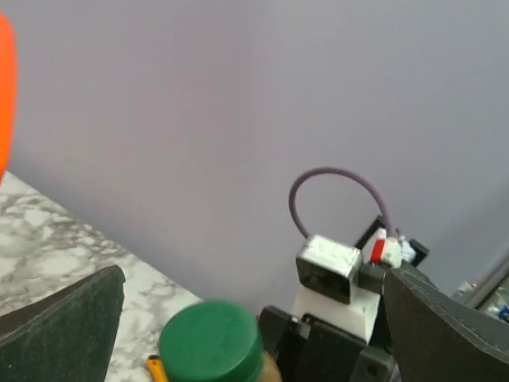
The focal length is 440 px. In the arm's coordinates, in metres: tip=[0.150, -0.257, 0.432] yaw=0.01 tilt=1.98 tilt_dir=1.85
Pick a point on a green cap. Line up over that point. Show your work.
Green cap: pixel (210, 342)
Going straight down, the gripper lands at: (196, 360)
Offset right in the image ~ 0.002 m
Offset up in the image ~ 0.008 m
Image right, in the arm's axes = (cos(yaw), sin(yaw)) = (cos(0.01), sin(0.01)) = (1.000, 0.010)
Image up, in the arm's axes = (-sin(yaw), cos(yaw)) = (-0.010, 1.000)
Move = offset right * image right + offset up * image up = 0.002 * (1.000, 0.010) + 0.008 * (-0.010, 1.000) = (0.002, 0.008) m
Target = tip + move = (0.150, -0.257) + (0.002, 0.008) = (0.152, -0.249) m
Length of the move = sqrt(0.002**2 + 0.008**2) = 0.008 m
Already lined up (within 0.02 m)? 0.008 < 0.02, so yes
